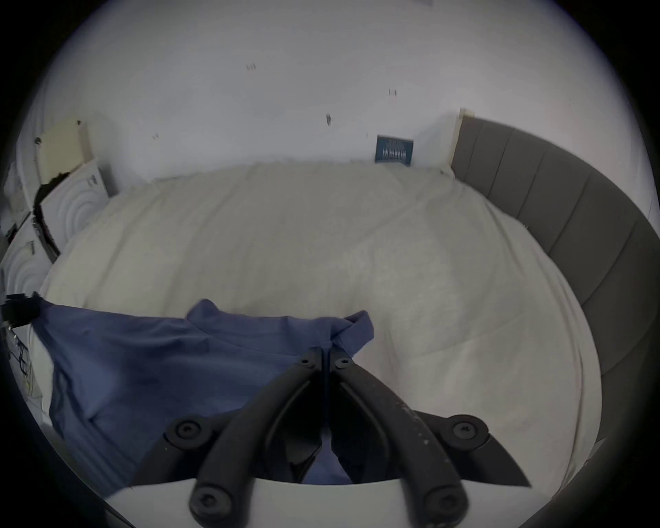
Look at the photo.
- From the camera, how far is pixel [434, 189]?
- 53.6cm
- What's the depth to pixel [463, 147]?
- 59.9cm
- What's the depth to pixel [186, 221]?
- 39.2cm
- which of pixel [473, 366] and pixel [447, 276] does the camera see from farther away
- pixel [447, 276]
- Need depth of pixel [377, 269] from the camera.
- 29.1cm
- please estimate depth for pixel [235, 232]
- 35.5cm
